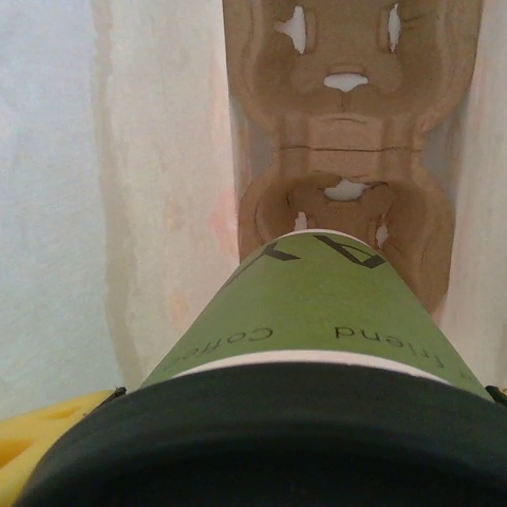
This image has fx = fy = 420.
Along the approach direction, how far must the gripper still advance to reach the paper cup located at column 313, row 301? 12 millimetres
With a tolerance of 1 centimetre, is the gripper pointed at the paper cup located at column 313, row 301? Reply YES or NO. NO
